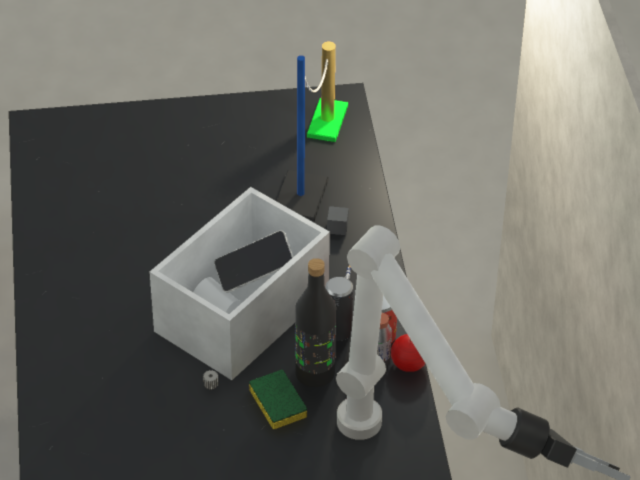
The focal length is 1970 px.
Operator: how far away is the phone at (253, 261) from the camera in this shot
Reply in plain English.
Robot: The phone at (253, 261) sits about 384 cm away.
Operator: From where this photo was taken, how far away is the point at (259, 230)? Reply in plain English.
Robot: That's 396 cm.
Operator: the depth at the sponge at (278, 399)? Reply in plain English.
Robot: I'd estimate 371 cm.
